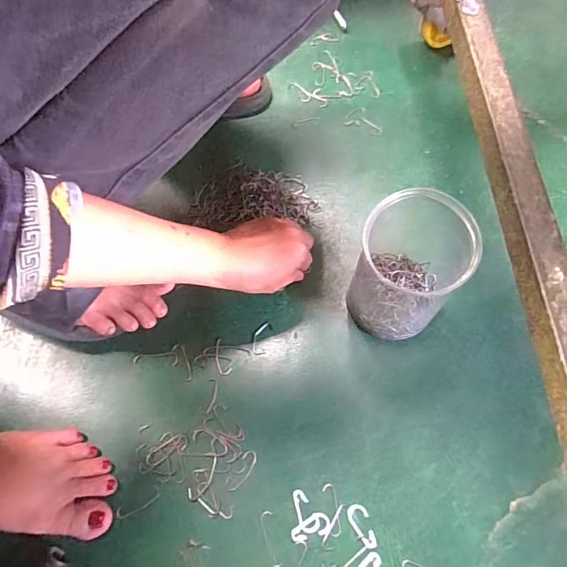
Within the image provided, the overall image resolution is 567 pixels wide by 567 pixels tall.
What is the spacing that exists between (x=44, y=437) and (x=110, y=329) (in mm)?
117

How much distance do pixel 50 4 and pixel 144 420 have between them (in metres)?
0.36

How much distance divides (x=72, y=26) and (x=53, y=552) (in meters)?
0.42

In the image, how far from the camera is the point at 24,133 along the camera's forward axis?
0.35m

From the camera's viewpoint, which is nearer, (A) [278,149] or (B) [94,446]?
(B) [94,446]

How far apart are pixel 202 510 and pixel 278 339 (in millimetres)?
180

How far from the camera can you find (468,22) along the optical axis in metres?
0.46

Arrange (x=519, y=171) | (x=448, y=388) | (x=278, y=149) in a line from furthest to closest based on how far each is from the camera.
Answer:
1. (x=278, y=149)
2. (x=448, y=388)
3. (x=519, y=171)

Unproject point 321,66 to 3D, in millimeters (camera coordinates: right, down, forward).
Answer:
(58, -330, 663)

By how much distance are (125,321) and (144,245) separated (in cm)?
12.5

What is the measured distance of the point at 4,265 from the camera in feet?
0.95

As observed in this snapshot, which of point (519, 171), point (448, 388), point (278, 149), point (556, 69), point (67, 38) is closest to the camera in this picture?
point (67, 38)

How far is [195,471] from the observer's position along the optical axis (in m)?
0.42

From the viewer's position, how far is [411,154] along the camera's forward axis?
23.50 inches

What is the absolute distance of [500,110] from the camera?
401mm

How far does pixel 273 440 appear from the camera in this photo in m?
0.43

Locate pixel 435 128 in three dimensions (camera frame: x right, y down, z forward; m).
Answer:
(0.213, -0.218, 0.614)

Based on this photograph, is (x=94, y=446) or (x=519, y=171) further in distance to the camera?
(x=94, y=446)

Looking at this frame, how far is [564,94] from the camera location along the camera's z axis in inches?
25.76

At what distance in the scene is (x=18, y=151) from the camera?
36.0 centimetres

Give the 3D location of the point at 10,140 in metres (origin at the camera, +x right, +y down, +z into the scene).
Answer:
(-0.223, -0.117, 0.357)

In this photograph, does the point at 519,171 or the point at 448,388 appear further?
the point at 448,388

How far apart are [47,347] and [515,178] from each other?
0.49m
